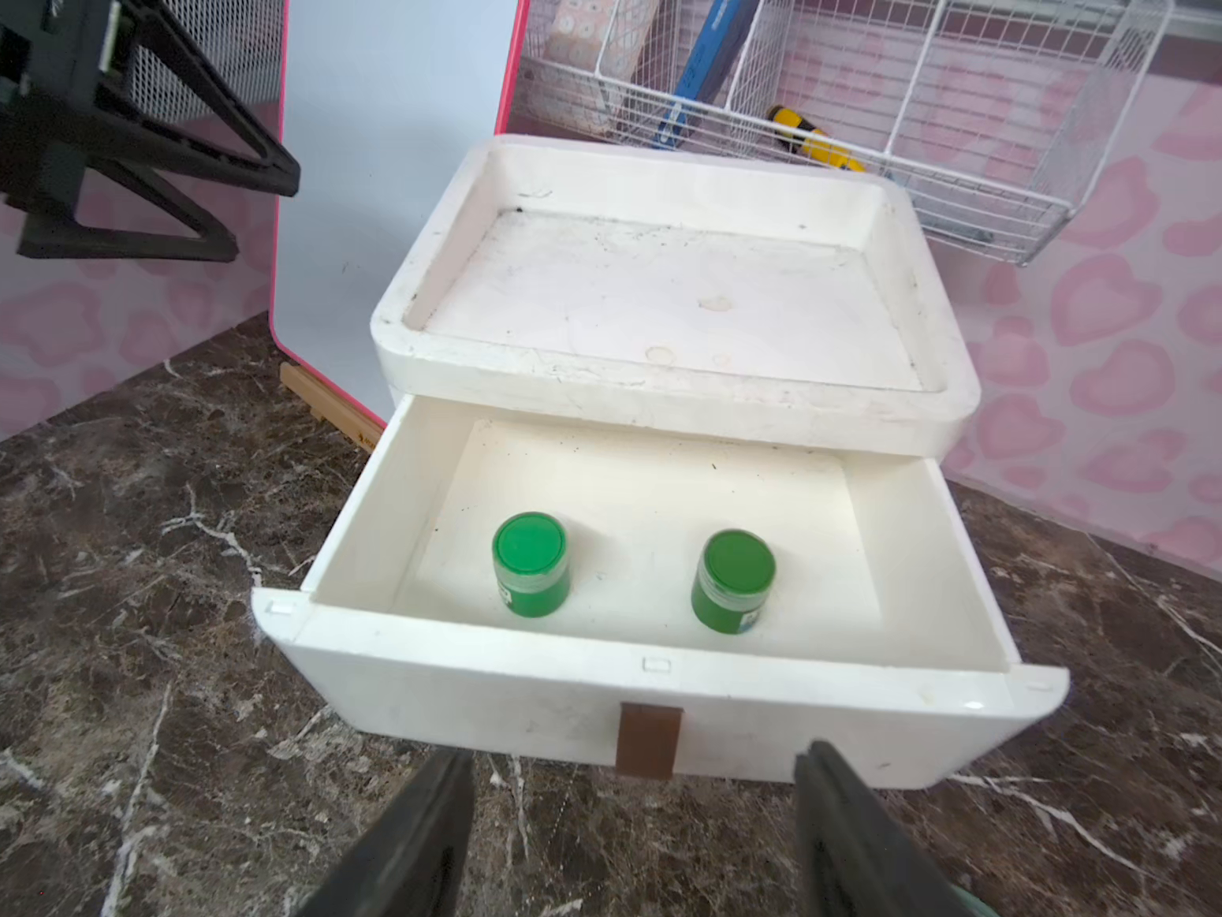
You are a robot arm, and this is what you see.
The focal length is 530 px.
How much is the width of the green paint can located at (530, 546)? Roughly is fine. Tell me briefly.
Around 3cm across.

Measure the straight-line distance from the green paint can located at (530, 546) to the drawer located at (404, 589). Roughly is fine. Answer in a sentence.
My estimate is 6cm.

